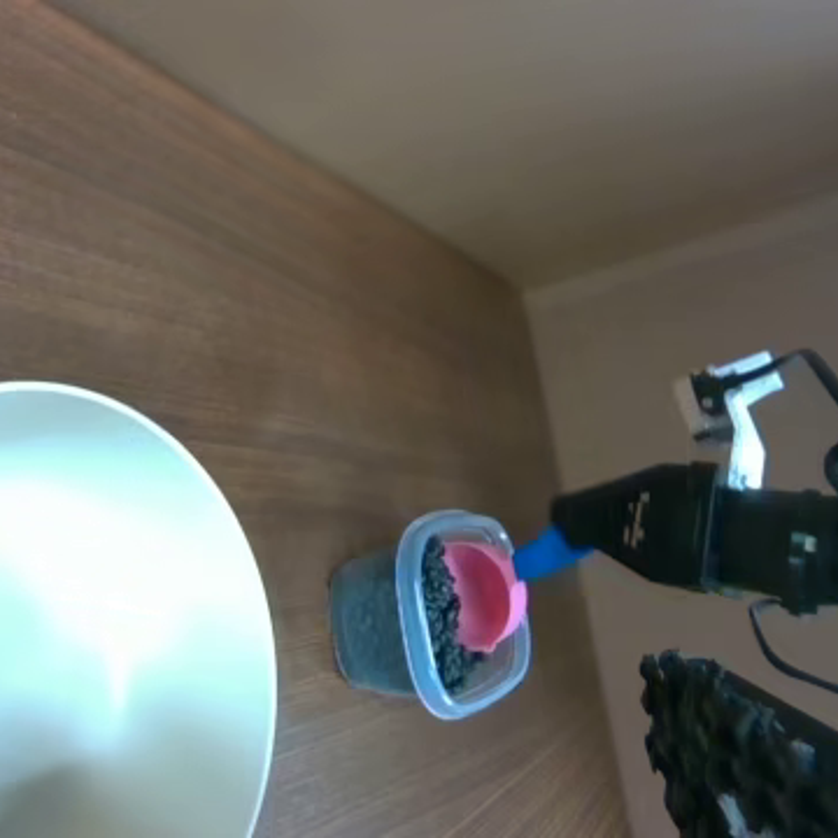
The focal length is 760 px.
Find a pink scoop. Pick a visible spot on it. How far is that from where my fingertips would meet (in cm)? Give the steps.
Where the fingertips would meet: pixel (309, 689), depth ≈ 9.5 cm
Pink scoop: pixel (492, 594), depth ≈ 50.6 cm
Ahead = object depth - fingertip depth = 50.6 - 9.5 = 41.1 cm
Right of the fingertips ≈ 11.8 cm
Down from the fingertips ≈ 8.2 cm
Total distance = √(ahead² + right² + down²) = √(41.1² + 11.8² + 8.2²) = 43.5 cm
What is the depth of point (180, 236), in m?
0.440
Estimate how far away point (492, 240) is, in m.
0.764
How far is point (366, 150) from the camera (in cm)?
58.5
